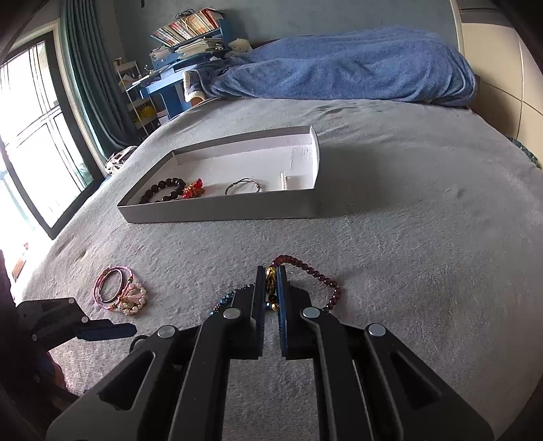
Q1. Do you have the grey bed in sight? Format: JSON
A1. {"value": true}

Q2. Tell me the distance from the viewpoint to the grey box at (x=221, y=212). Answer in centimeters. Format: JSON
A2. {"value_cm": 23.2}

